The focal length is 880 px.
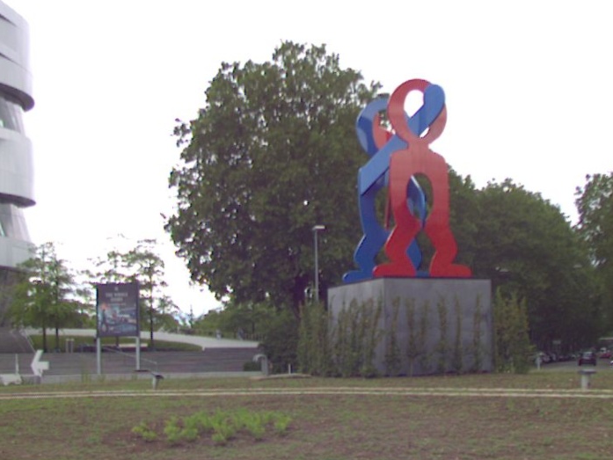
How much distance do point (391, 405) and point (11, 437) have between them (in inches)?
214

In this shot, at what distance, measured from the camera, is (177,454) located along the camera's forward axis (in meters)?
9.23

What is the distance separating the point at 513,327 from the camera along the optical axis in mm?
21686

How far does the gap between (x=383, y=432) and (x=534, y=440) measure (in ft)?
6.40

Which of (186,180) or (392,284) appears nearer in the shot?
(392,284)

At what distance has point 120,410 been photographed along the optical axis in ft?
44.6

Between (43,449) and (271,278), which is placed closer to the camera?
(43,449)

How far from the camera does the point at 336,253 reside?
2251 inches

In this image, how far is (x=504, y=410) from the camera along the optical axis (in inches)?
479

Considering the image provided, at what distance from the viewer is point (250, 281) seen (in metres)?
59.3

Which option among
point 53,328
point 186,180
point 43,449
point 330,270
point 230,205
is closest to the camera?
point 43,449

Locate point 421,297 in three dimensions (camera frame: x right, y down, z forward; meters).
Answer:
(2.76, 1.60, 21.33)

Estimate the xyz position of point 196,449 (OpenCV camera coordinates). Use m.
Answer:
(-1.24, 2.38, 9.61)

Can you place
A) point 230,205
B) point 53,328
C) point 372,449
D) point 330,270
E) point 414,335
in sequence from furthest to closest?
point 53,328 → point 230,205 → point 330,270 → point 414,335 → point 372,449

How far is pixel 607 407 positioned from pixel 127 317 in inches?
1958

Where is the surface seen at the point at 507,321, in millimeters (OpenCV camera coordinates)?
(4920, 2201, 21636)

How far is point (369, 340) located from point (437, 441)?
1044 cm

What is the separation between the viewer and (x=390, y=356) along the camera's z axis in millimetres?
20170

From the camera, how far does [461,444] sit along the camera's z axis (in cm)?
924

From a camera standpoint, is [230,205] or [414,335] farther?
[230,205]

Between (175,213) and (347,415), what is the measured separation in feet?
171

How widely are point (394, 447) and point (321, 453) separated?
865 millimetres

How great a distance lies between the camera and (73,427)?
459 inches
